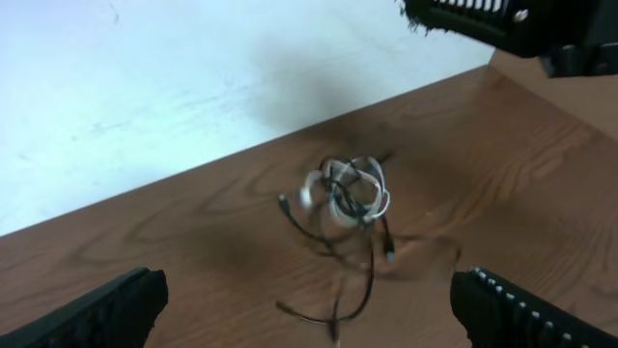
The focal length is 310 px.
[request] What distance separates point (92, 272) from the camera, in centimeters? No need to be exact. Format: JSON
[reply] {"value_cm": 47}
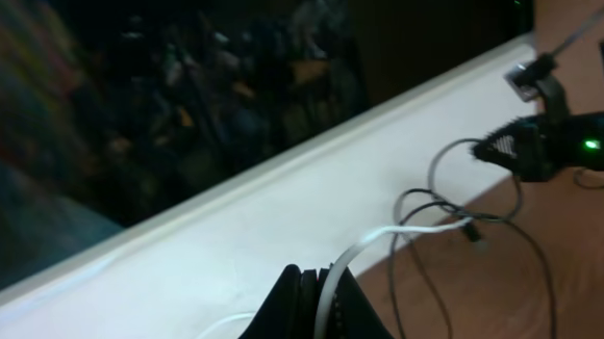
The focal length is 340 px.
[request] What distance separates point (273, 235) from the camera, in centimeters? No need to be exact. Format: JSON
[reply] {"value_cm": 72}
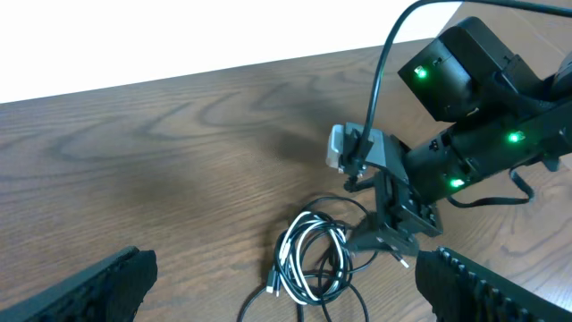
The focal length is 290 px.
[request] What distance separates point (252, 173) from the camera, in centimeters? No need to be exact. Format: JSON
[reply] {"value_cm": 46}
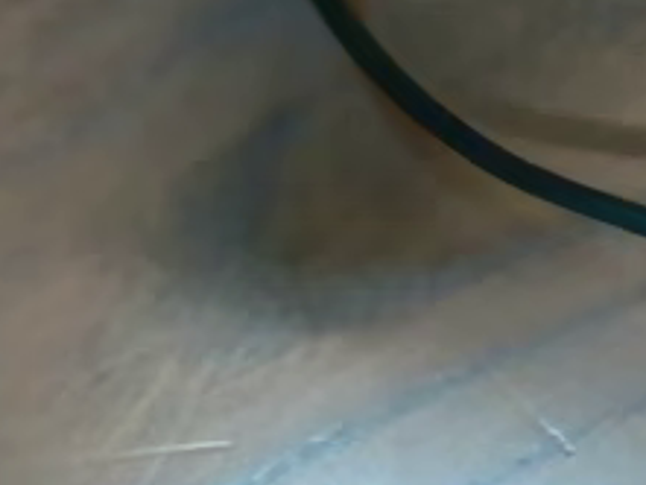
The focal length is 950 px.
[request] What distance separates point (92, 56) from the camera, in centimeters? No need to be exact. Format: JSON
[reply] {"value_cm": 17}
